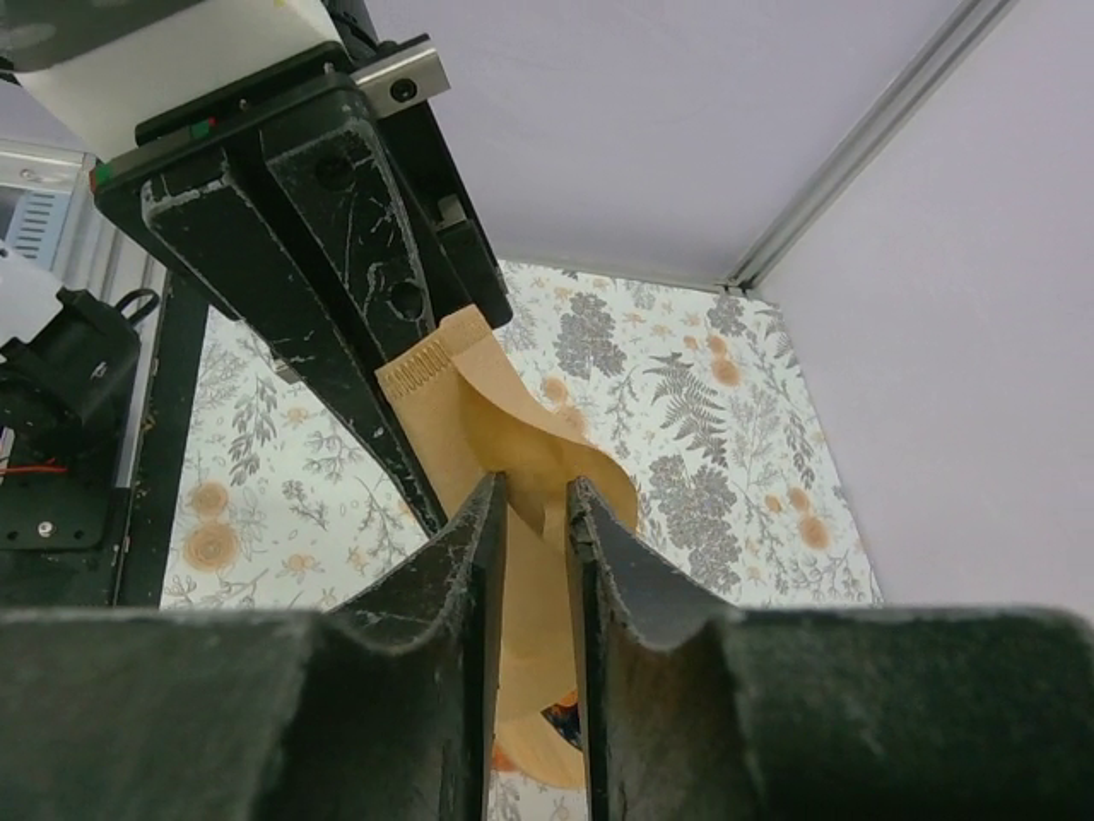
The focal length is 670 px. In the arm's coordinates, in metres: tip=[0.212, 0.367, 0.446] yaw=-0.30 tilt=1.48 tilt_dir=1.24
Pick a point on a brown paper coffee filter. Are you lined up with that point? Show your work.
Brown paper coffee filter: at (469, 414)
Spot straight below the gripper: (534, 491)
Offset right in the image ≈ -0.015 m
Offset up in the image ≈ 0.018 m
Image right, in the arm's axes = (cos(yaw), sin(yaw)) = (cos(-0.30), sin(-0.30)) = (0.955, -0.296)
Image up, in the arm's axes = (-sin(yaw), cos(yaw)) = (0.296, 0.955)
Move = offset right × image right + offset up × image up = -0.015 × (0.955, -0.296) + 0.018 × (0.296, 0.955) = (-0.009, 0.022) m
Target = tip + move = (0.212, 0.367) + (-0.009, 0.022) = (0.203, 0.389) m
Distance to move = √((-0.009)² + 0.022²) = 0.024 m
Lined up (within 0.02 m)? 0.024 ≥ 0.02, so no
